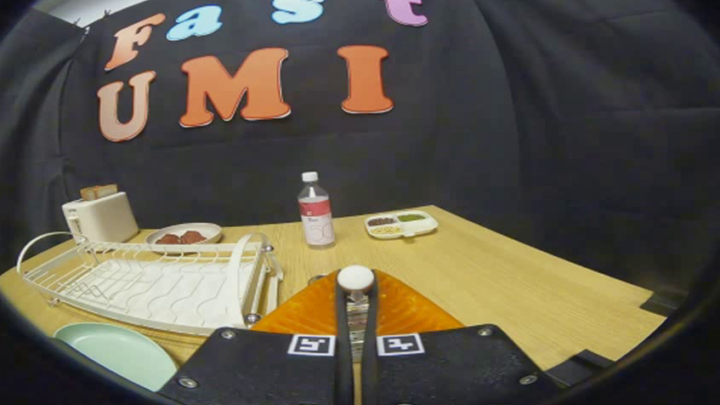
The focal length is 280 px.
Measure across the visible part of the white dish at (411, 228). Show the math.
True span ≈ 15.7 cm
Edge pixels: (366, 227), (435, 221)
Span in pixels = sqrt((435 - 366)^2 + (227 - 221)^2) = 69 px
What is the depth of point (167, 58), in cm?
69.3
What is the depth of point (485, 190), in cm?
81.3
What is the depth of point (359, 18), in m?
0.759
